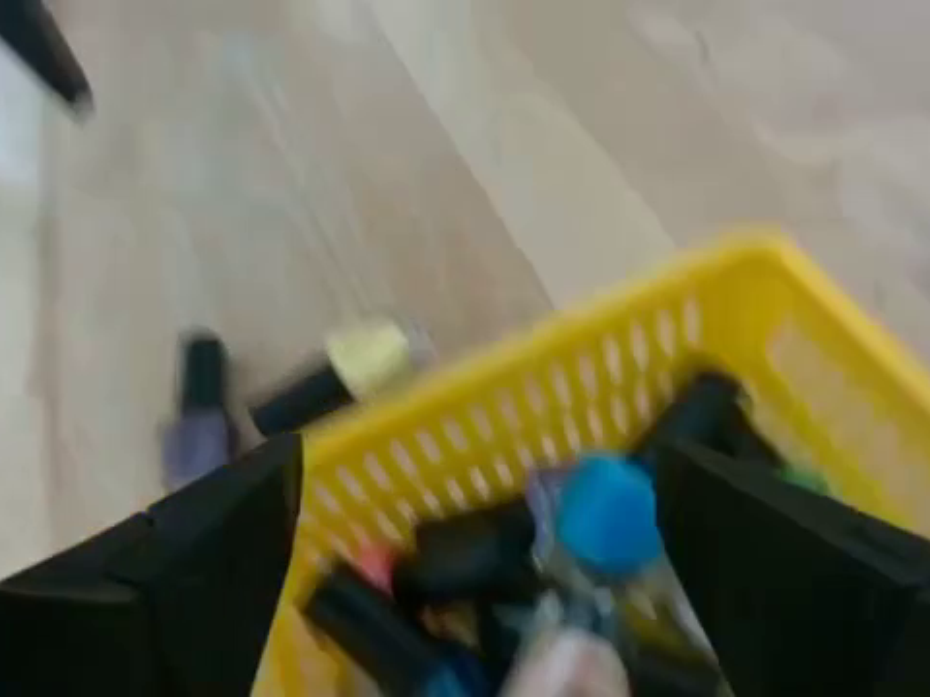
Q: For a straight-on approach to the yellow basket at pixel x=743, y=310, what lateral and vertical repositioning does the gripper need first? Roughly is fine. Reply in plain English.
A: Translate 66mm right and 14mm up.
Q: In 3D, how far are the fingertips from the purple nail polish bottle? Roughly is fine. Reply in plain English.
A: About 121mm straight-line.
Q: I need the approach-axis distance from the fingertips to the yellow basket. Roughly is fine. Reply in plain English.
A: The yellow basket is 43mm ahead.
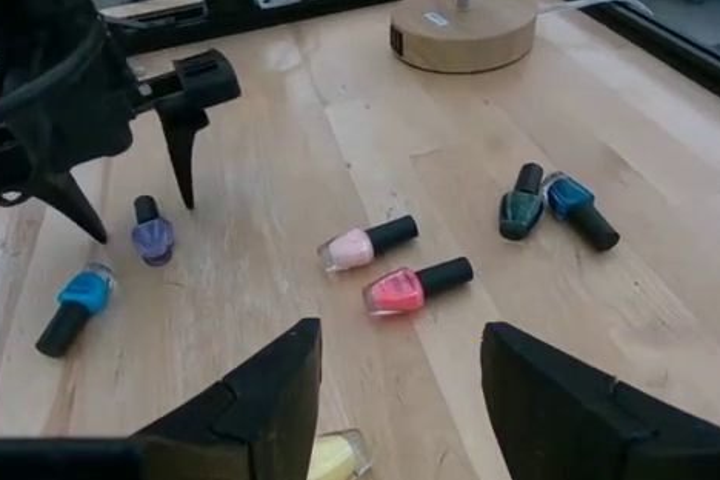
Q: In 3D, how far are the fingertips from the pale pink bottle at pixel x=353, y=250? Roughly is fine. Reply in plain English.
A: About 190mm straight-line.
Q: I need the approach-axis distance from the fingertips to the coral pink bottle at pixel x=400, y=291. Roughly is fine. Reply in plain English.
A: The coral pink bottle at pixel x=400, y=291 is 152mm ahead.
